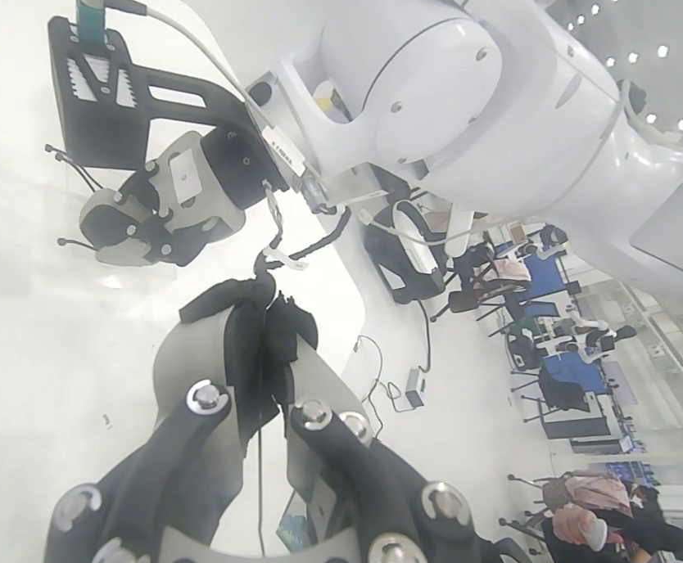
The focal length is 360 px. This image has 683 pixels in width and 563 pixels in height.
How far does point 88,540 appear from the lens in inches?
2.08

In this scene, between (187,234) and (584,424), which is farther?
(584,424)

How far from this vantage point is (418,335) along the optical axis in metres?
2.823

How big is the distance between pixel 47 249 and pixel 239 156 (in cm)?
18.1

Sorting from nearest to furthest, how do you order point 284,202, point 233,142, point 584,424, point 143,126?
point 143,126 < point 233,142 < point 284,202 < point 584,424

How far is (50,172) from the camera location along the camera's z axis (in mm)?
285

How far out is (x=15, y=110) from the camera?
27.9 cm

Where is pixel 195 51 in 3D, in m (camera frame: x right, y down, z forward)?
(-0.221, -0.336, 0.542)

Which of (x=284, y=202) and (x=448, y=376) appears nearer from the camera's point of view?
(x=284, y=202)

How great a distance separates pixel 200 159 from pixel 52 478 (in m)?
0.240

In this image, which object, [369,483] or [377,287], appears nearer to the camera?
[369,483]

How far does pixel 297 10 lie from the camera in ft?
10.407

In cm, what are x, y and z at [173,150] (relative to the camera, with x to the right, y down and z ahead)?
(-12.2, -9.2, 25.2)

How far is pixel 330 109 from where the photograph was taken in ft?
0.778

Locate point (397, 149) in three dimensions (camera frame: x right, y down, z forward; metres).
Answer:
(0.029, -0.077, 0.239)

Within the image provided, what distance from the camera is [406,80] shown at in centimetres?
20.8

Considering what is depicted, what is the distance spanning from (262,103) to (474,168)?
13.6 cm

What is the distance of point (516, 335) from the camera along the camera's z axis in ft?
14.835

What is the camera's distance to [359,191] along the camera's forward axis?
10.27 inches

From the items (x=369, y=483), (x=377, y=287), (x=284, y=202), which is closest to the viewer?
(x=369, y=483)

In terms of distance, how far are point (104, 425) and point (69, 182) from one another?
0.217m

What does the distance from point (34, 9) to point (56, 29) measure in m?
0.292

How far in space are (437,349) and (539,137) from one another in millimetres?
2944
